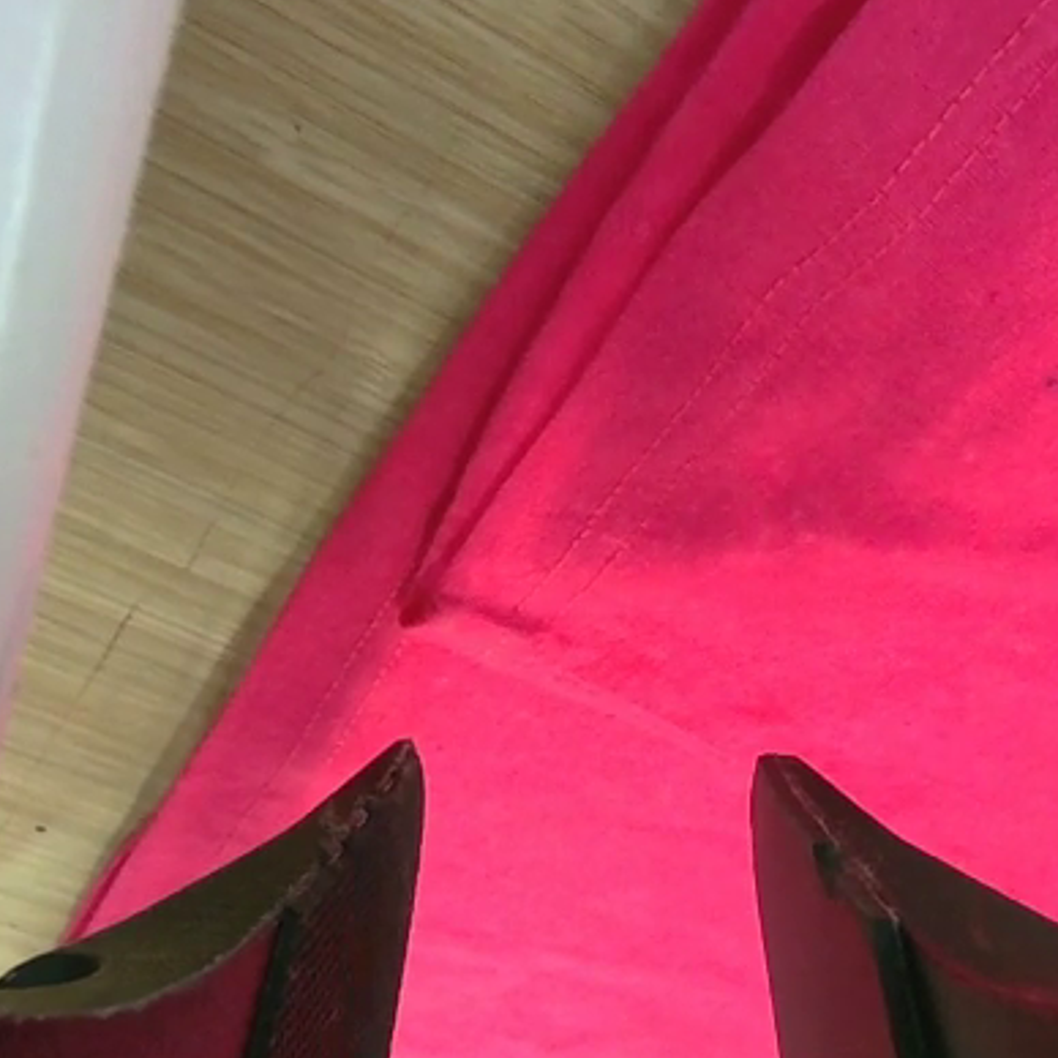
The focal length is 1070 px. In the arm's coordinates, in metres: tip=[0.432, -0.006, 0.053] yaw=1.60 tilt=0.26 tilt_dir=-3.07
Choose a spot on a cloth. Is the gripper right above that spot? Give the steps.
Cloth: pixel (944, 448)
Spot straight below the gripper: (599, 627)
Error right in the image ≈ 0.051 m
Error up in the image ≈ 0.035 m
Image right, in the arm's axes = (cos(yaw), sin(yaw)) = (cos(1.60), sin(1.60)) = (-0.029, 1.000)
Image up, in the arm's axes = (-sin(yaw), cos(yaw)) = (-1.000, -0.029)
Move = error right × image right + error up × image up = 0.051 × (-0.029, 1.000) + 0.035 × (-1.000, -0.029) = (-0.036, 0.050) m
Goal = tip + move = (0.432, -0.006) + (-0.036, 0.050) = (0.396, 0.044) m
Length of the move = √((-0.036)² + 0.050²) = 0.062 m
Lined up (within 0.02 m)? 0.062 ≥ 0.02, so no
